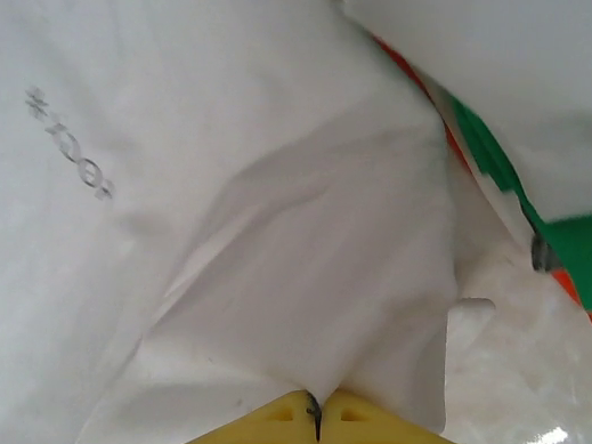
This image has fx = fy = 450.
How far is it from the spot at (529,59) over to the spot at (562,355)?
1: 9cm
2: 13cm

2: 13cm

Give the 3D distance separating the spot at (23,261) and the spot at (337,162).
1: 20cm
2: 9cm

1: 20cm

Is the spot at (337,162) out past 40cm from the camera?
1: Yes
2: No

2: No

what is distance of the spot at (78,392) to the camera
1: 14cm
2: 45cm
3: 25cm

3: 25cm

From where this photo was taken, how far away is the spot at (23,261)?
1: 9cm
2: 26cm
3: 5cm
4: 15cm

2: 26cm

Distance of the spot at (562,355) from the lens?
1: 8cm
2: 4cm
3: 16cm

3: 16cm

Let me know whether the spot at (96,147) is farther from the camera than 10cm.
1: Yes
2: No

1: Yes

